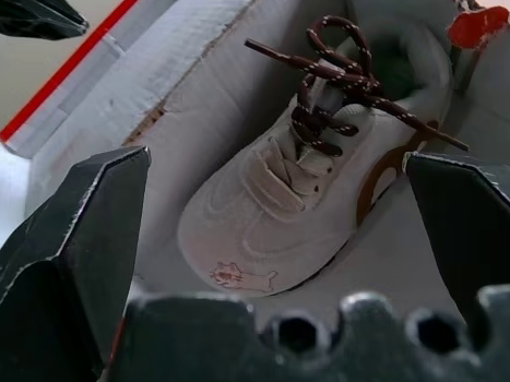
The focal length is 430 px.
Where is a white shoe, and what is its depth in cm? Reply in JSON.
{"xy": [275, 213], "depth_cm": 18.6}
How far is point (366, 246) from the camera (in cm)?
18.8
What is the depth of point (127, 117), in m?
0.186
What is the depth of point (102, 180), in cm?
7.3
